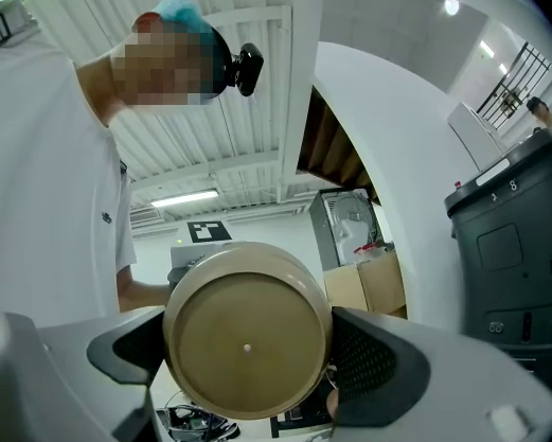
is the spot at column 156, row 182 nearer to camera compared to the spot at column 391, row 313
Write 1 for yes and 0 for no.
0
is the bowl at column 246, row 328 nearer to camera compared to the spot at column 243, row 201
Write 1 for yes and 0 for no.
1
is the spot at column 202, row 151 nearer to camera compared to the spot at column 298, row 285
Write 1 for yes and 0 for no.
0
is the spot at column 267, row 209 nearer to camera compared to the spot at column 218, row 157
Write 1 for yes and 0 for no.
0
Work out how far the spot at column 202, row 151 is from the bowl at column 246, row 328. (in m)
2.34 metres
